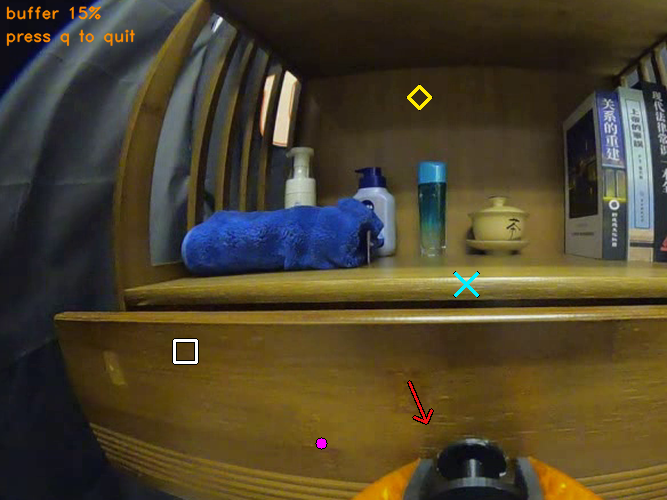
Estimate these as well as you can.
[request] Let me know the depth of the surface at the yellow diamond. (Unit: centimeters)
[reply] 57.2 centimetres
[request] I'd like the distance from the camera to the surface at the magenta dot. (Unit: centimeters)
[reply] 15.8 centimetres
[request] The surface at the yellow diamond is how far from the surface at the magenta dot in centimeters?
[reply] 58.9 centimetres
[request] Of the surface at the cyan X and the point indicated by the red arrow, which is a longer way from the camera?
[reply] the surface at the cyan X
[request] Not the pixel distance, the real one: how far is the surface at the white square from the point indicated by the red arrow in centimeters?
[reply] 13.1 centimetres
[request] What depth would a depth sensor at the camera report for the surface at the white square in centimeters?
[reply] 18.4 centimetres
